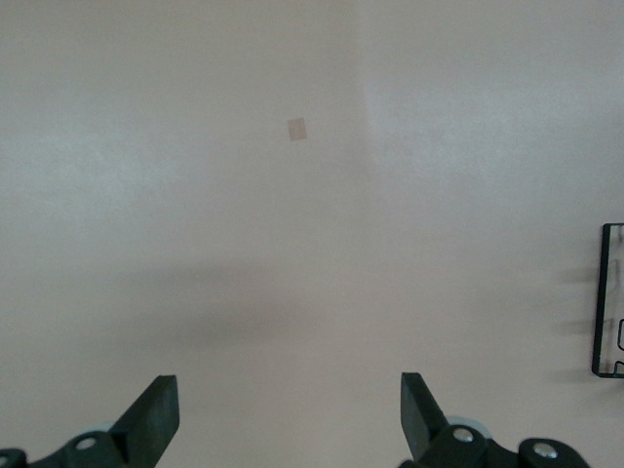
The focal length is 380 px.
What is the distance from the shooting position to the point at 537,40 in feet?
1.678

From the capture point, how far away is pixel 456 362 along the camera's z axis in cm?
56.9

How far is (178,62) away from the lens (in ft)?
1.757

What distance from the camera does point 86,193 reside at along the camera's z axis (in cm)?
56.4

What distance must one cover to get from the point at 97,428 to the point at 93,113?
497 mm

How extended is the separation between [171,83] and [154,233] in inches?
8.65

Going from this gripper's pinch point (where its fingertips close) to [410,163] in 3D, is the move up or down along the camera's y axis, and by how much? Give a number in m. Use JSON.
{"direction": "up", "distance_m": 0.169}

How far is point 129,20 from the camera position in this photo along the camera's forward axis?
1.745ft

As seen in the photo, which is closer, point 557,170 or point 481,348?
point 557,170

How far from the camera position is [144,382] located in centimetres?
59.6

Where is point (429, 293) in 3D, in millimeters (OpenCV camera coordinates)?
(169, 82, 559)

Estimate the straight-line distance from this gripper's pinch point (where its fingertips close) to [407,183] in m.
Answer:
0.427

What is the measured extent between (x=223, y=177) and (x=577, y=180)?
506mm

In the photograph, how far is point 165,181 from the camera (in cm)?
55.6

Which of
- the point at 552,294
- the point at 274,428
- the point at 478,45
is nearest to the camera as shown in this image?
the point at 478,45

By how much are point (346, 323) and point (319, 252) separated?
11.6 cm

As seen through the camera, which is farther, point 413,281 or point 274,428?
point 274,428

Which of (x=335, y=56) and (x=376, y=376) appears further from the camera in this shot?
(x=376, y=376)

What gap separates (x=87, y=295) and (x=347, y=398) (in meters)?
0.434

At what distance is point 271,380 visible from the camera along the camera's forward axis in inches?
23.06

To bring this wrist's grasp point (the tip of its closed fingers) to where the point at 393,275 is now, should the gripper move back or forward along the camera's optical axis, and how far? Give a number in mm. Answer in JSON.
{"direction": "forward", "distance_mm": 394}

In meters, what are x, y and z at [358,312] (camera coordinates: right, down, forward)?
(0.065, 0.111, 0.567)

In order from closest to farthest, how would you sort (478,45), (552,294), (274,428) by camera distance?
(478,45), (552,294), (274,428)

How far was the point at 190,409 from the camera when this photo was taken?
0.598 meters

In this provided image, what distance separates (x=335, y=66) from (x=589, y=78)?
0.348 m

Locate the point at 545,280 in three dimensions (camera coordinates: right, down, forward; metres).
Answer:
(0.337, 0.062, 0.549)

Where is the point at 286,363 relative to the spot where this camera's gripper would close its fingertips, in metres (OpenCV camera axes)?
(-0.034, 0.130, 0.417)
